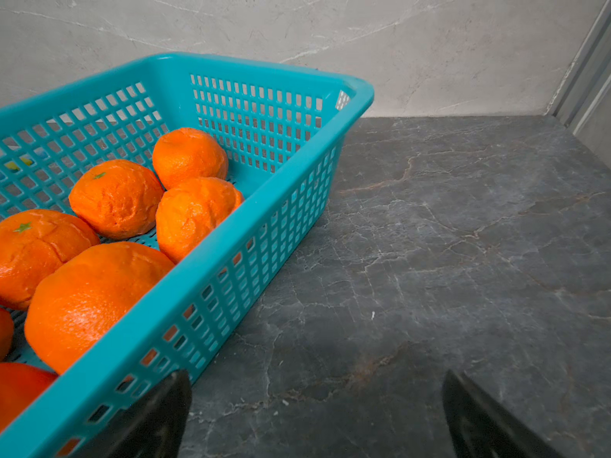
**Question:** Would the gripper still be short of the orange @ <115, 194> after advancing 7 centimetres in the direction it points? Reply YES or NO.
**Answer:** YES.

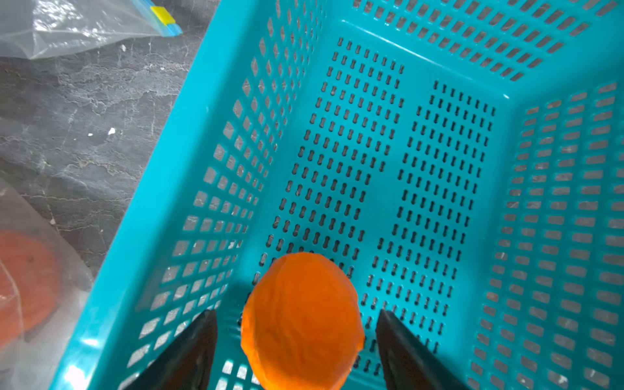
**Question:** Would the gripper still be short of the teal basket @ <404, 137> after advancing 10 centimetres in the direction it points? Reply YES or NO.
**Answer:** YES.

